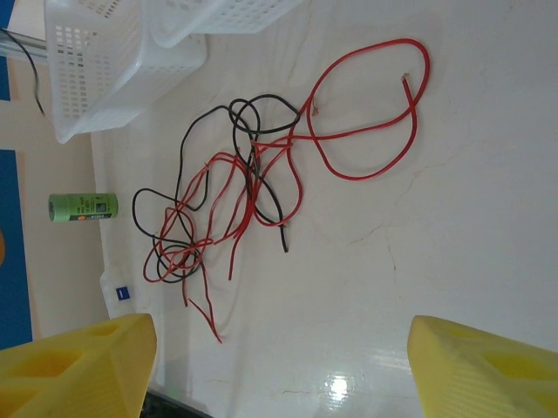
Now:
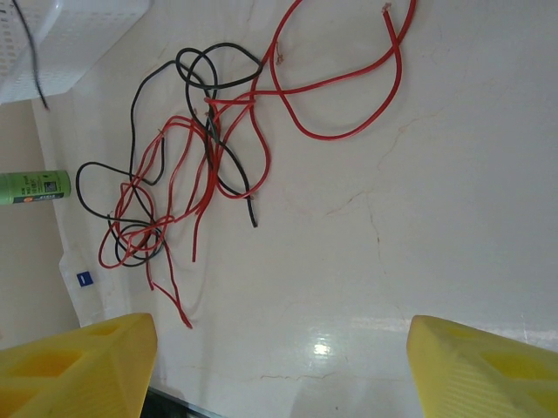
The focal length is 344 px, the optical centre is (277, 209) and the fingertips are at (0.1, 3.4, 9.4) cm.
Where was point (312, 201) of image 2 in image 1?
[338, 231]
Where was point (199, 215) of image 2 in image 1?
[237, 238]
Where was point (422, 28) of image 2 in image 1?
[434, 94]
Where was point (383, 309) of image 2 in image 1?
[397, 331]
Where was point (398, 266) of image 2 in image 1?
[412, 292]
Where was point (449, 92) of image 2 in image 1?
[456, 146]
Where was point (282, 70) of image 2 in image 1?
[316, 120]
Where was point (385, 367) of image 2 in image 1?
[399, 384]
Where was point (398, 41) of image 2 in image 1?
[414, 103]
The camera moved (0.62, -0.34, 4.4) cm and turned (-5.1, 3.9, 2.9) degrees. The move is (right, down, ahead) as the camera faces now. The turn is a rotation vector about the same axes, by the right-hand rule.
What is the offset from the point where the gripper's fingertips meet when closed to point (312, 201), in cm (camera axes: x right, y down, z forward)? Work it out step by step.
Match in image 1: (338, 231)
Lens distortion: small
Without the rotation = (338, 231) rotated by (5.1, -3.9, -2.9) degrees = (314, 198)
Shift in y = 198 - 201 = -3 px, too small to triangulate
Depth ≈ 26.9 cm
Right of the camera = (x - centre x) * depth / focal length = (312 - 277) * 26.9 / 344 = 2.7 cm
Down from the camera = (y - centre y) * depth / focal length = (201 - 209) * 26.9 / 344 = -0.6 cm
From the fingertips = (right, down, depth) - fingertips = (2.7, -0.6, 26.9) - (0.1, 3.4, 9.4) = (2.6, -4.0, 17.5) cm
Between the fingers? no
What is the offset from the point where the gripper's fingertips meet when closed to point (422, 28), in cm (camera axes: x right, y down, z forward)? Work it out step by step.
Match in image 1: (434, 94)
Lens distortion: small
Without the rotation = (434, 94) rotated by (5.1, -3.9, -2.9) degrees = (405, 55)
Shift in y = 55 - 28 = 27 px
Pixels from centre = 55 - 209 = -154 px
Depth = (focal length * move down - pixels from centre * move ahead) / shift = (344 * (-0.34) - (-154) * 4.4) / 27 = (-116.96 - (-677.6)) / 27 = 560.64 / 27 = 20.8 cm
Right of the camera ≈ 8.9 cm
Down from the camera ≈ -11.1 cm
From the fingertips = (right, down, depth) - fingertips = (8.9, -11.1, 20.8) - (0.1, 3.4, 9.4) = (8.8, -14.5, 11.4) cm
Between the fingers? no
